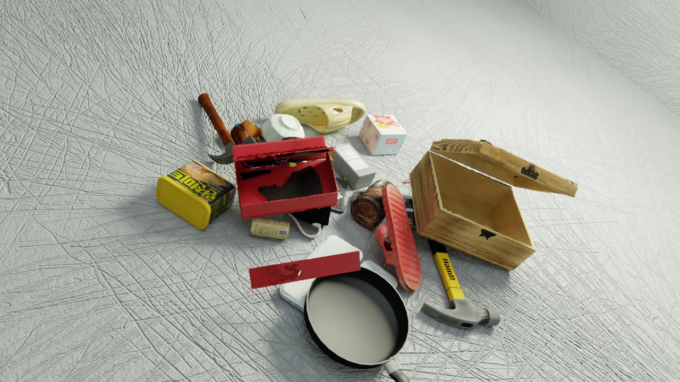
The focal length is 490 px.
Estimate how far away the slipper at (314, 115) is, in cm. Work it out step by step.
Opposite edges: (274, 112), (365, 112)
Real span parallel to the image plane: about 25.4 cm
Span in pixels = 365 - 274 = 91 px
Depth = focal length * real span / span in pixels = 490 * 25.4 / 91 = 136.8 cm
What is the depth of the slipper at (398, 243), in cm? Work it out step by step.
Opposite edges: (382, 188), (409, 291)
Real span parallel to the image plane: about 23.7 cm
Span in pixels = sqrt((409 - 382)^2 + (291 - 188)^2) = 106 px
Depth = focal length * real span / span in pixels = 490 * 23.7 / 106 = 109.6 cm
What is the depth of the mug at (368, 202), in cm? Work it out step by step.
Opposite edges: (374, 182), (373, 229)
Real span parallel to the image plane: about 11.3 cm
Span in pixels = sqrt((374 - 373)^2 + (229 - 182)^2) = 47 px
Depth = focal length * real span / span in pixels = 490 * 11.3 / 47 = 117.8 cm
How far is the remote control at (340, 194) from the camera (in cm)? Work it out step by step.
Opposite edges: (342, 178), (337, 213)
Real span parallel to the image plane: about 8.7 cm
Span in pixels = sqrt((342 - 337)^2 + (213 - 178)^2) = 35 px
Depth = focal length * real span / span in pixels = 490 * 8.7 / 35 = 121.8 cm
